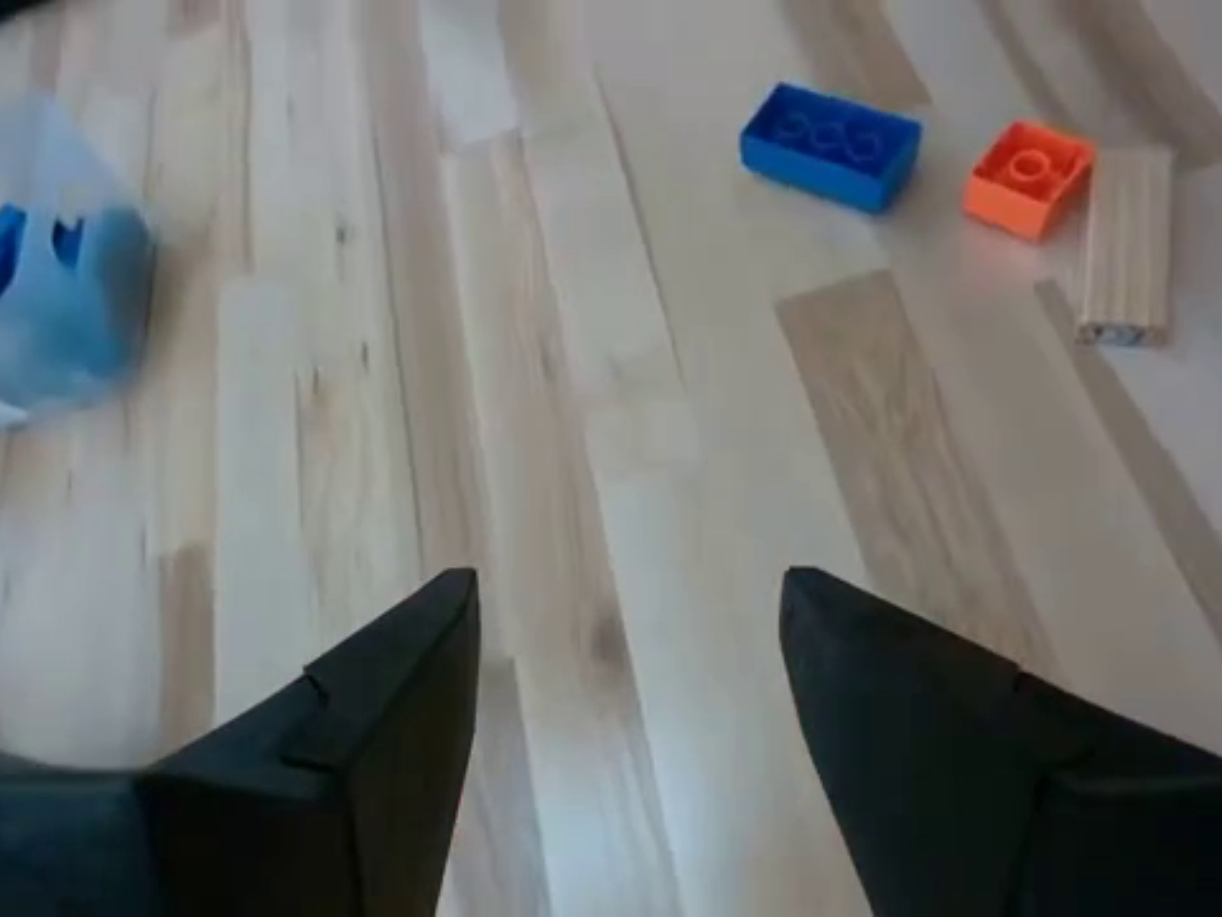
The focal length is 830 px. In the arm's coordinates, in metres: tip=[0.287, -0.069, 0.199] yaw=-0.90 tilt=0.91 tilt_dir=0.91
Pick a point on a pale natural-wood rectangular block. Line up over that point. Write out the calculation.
Pale natural-wood rectangular block: pixel (1123, 314)
Going straight down, the gripper lands at: (756, 805)
Gap right in the picture ≈ 0.143 m
Gap up in the picture ≈ 0.145 m
Picture right, in the arm's axes = (cos(yaw), sin(yaw)) = (cos(-0.90), sin(-0.90)) = (0.622, -0.783)
Picture up, in the arm's axes = (-sin(yaw), cos(yaw)) = (0.783, 0.622)
Move = gap right × picture right + gap up × picture up = 0.143 × (0.622, -0.783) + 0.145 × (0.783, 0.622) = (0.202, -0.022) m
Target = tip + move = (0.287, -0.069) + (0.202, -0.022) = (0.489, -0.091) m
Length of the move = √(0.202² + (-0.022)²) = 0.203 m
Lined up to begin with (within 0.02 m)? 0.203 ≥ 0.02, so no
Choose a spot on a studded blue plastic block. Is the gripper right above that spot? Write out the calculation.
Studded blue plastic block: pixel (826, 143)
Going straight down, the gripper lands at: (756, 805)
Gap right in the picture ≈ 0.063 m
Gap up in the picture ≈ 0.248 m
Picture right, in the arm's axes = (cos(yaw), sin(yaw)) = (cos(-0.90), sin(-0.90)) = (0.622, -0.783)
Picture up, in the arm's axes = (-sin(yaw), cos(yaw)) = (0.783, 0.622)
Move = gap right × picture right + gap up × picture up = 0.063 × (0.622, -0.783) + 0.248 × (0.783, 0.622) = (0.233, 0.105) m
Target = tip + move = (0.287, -0.069) + (0.233, 0.105) = (0.520, 0.036) m
Length of the move = √(0.233² + 0.105²) = 0.256 m
Lined up (within 0.02 m)? 0.256 ≥ 0.02, so no
